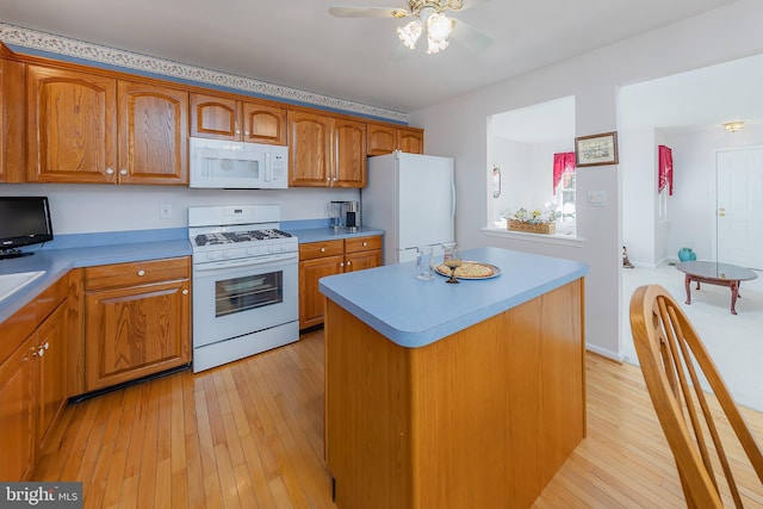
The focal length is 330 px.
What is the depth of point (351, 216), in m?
3.65
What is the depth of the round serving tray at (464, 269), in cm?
154.8
